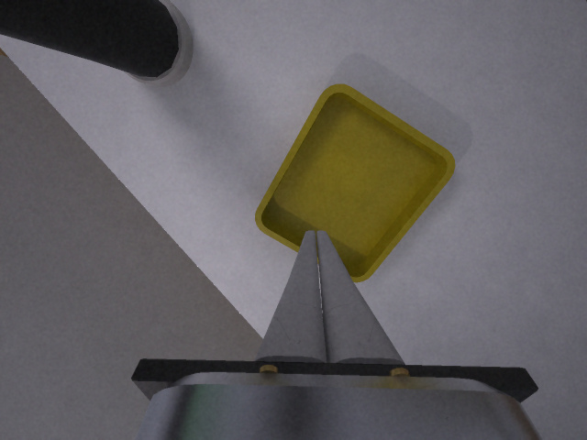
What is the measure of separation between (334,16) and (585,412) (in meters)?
0.684

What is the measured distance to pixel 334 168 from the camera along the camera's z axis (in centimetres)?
31.0

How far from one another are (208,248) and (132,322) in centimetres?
31.6

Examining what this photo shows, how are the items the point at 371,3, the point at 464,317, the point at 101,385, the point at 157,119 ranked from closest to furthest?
the point at 371,3, the point at 157,119, the point at 464,317, the point at 101,385

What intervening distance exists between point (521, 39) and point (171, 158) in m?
0.413

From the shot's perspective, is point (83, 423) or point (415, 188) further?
point (83, 423)

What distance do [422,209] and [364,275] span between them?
0.348 ft

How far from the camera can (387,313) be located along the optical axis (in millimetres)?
373

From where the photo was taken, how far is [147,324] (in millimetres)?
547

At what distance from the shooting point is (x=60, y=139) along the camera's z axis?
628 mm

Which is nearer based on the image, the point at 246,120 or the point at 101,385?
the point at 246,120

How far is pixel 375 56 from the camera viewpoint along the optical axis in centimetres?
27.2

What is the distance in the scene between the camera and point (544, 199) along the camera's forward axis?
0.304 meters

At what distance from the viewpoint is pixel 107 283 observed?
52.5 centimetres

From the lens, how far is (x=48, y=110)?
646 millimetres

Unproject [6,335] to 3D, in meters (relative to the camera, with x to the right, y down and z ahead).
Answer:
(-0.417, 0.167, 0.364)

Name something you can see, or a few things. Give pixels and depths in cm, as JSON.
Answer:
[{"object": "tray", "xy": [354, 181], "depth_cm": 31.3}]

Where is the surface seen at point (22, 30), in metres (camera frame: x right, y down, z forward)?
(-0.158, -0.111, 0.146)
